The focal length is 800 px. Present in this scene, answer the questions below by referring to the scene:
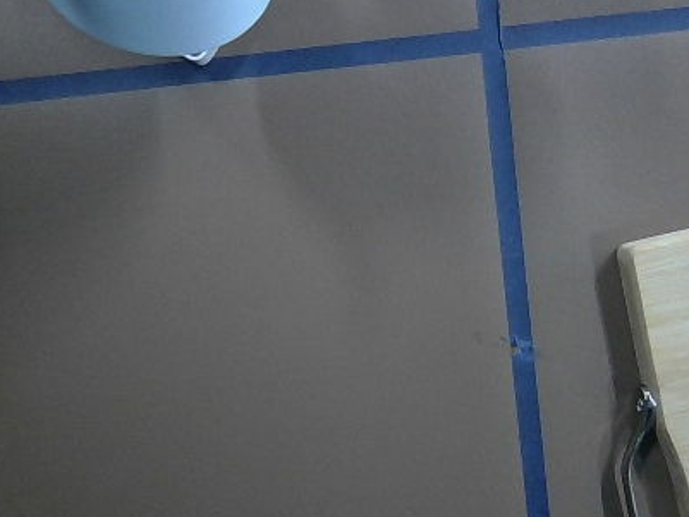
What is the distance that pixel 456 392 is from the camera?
35.1 centimetres

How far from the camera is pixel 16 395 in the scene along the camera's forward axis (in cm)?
35.0

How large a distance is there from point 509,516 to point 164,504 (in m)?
0.15

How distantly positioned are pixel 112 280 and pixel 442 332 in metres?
0.14

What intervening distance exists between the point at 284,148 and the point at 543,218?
0.383ft

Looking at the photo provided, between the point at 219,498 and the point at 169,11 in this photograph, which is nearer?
the point at 169,11

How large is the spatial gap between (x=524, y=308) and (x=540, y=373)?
3.0 centimetres

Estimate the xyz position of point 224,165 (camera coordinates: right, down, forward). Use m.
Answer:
(-0.052, -0.040, 0.344)

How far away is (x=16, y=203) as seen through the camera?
0.34 m

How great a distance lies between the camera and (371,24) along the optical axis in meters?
0.34

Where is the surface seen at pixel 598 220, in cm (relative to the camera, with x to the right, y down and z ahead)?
(11.1, -1.7, 34.6)

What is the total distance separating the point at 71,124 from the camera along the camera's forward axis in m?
0.34

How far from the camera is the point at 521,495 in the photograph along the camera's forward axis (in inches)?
13.96

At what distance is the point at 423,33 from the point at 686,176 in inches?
5.13

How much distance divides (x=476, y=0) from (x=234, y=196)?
134mm

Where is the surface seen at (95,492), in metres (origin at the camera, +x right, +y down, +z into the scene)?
(-0.109, 0.102, 0.353)

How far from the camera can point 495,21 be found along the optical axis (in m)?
0.34

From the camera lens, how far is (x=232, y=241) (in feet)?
1.14

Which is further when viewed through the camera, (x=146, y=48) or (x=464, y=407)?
(x=464, y=407)

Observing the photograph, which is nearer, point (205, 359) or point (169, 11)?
point (169, 11)

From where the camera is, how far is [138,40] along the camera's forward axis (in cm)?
23.7
